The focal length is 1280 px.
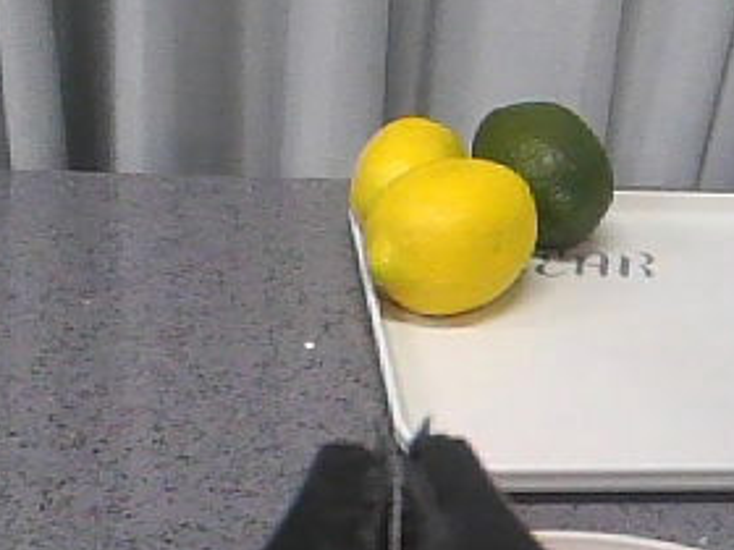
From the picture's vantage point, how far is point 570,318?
21.62 inches

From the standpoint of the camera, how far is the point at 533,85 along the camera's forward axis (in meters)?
0.706

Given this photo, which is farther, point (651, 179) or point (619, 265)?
point (651, 179)

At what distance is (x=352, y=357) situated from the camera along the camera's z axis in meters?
0.513

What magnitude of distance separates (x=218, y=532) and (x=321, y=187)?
1.043 feet

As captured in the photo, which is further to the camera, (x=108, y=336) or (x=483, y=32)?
(x=483, y=32)

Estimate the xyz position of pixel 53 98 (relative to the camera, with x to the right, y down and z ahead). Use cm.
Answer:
(-17.2, -9.7, 70.5)

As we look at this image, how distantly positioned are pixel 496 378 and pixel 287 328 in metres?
0.092

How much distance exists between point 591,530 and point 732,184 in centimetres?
38.6

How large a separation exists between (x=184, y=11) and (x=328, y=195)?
13.2 centimetres

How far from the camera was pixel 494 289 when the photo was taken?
53.1 centimetres

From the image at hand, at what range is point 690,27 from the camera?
0.696m

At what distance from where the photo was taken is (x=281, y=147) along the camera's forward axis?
73.6 centimetres

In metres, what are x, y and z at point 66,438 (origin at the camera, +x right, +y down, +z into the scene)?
(-0.104, 0.056, 0.450)

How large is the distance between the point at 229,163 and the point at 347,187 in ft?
0.315

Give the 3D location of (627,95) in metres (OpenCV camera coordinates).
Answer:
(0.148, -0.102, 0.724)

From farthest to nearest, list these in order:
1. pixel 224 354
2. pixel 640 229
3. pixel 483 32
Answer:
pixel 483 32 → pixel 640 229 → pixel 224 354

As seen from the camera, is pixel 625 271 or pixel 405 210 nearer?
pixel 405 210

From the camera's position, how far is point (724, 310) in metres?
0.566

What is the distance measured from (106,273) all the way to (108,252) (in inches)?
0.92

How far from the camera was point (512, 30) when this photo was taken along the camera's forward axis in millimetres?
695

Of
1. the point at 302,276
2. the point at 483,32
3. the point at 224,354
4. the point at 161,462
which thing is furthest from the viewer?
the point at 483,32

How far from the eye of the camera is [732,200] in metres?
0.672
